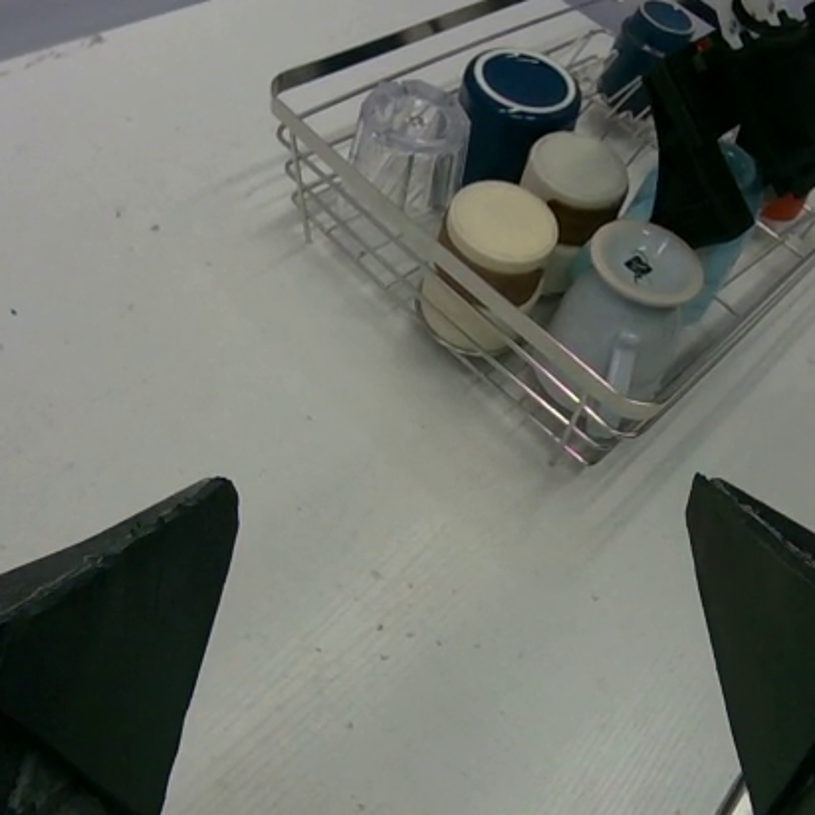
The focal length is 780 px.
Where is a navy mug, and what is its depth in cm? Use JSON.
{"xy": [657, 30], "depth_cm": 62.5}
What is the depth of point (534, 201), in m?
0.454
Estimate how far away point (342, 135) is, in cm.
61.1
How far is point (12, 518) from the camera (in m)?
0.392
